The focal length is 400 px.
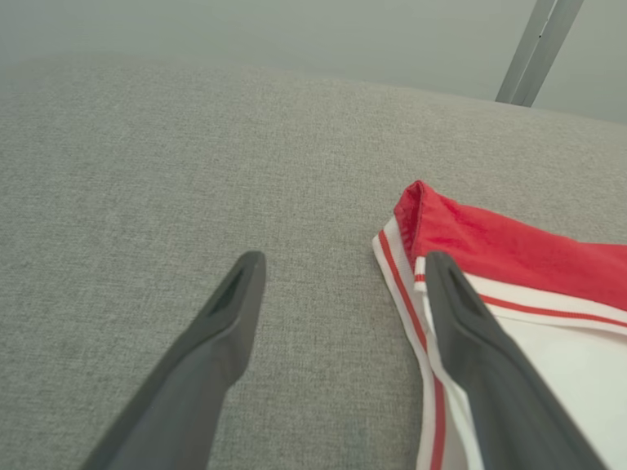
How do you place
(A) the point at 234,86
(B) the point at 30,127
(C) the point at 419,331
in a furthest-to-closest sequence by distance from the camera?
(A) the point at 234,86
(B) the point at 30,127
(C) the point at 419,331

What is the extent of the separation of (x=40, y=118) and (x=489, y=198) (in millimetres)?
308

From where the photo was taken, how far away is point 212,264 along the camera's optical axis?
0.192m

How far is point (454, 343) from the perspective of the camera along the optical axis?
80 mm

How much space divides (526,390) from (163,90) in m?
0.331

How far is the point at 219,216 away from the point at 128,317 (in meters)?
0.070

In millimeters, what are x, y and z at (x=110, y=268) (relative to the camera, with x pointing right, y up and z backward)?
(-93, -16, -186)

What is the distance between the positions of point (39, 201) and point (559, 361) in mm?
261

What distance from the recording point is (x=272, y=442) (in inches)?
5.57

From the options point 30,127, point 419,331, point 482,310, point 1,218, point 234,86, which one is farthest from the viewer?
point 234,86

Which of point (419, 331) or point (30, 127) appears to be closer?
point (419, 331)

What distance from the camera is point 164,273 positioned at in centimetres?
18.7

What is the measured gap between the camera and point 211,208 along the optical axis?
0.220 m

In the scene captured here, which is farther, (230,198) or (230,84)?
(230,84)

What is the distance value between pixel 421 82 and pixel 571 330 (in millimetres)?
630

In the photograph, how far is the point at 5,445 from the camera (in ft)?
0.437

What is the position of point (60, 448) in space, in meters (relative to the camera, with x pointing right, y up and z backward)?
(-0.086, -0.073, -0.135)

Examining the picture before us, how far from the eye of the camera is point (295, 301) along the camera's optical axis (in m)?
0.182

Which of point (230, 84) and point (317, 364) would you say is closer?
point (317, 364)

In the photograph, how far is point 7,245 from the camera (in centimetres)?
19.2

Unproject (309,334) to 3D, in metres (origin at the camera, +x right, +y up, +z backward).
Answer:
(-0.001, -0.043, -0.171)

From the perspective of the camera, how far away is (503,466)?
6.1 centimetres

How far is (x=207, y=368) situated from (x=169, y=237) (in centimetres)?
14.2
